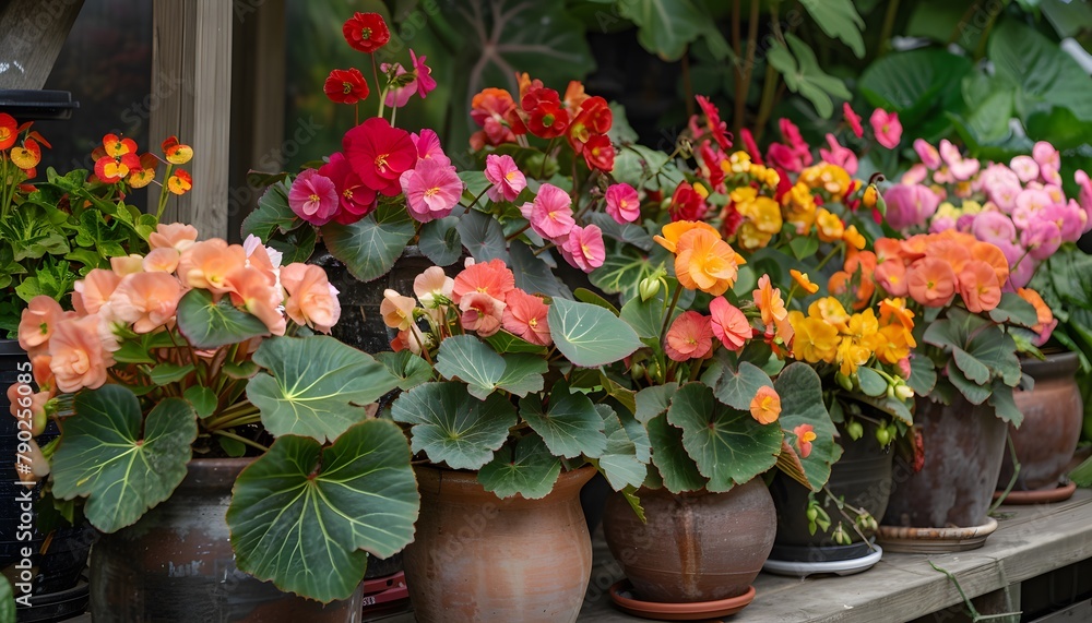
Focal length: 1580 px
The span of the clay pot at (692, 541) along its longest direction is 0.19 m.
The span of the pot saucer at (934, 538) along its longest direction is 0.16 m.
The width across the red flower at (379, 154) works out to 0.09 m.
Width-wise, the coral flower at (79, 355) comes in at 0.06 m.
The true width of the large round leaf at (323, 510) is 0.18 m.
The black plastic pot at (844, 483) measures 0.16 m across.
